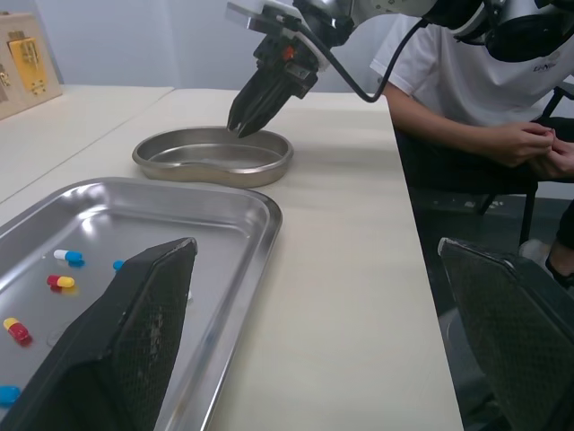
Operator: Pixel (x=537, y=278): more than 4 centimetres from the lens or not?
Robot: yes
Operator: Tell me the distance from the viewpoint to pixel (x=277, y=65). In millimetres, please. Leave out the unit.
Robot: 325
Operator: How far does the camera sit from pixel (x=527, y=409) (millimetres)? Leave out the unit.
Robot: 67
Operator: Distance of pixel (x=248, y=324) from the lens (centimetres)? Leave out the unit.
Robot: 22.2
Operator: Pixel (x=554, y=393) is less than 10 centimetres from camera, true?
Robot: yes
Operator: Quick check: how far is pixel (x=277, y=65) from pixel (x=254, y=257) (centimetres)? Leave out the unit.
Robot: 18.8
